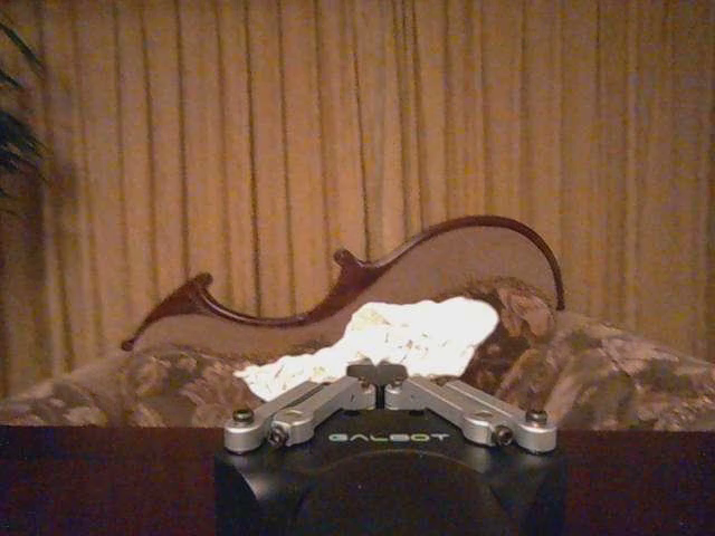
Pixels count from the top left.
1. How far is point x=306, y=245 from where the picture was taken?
approximately 2.22 m
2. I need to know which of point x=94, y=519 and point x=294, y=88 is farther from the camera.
point x=294, y=88
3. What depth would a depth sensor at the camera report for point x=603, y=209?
approximately 2.10 m
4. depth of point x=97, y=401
approximately 1.35 m
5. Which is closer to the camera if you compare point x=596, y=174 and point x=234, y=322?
point x=234, y=322
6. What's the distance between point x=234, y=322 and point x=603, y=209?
approximately 1.80 m
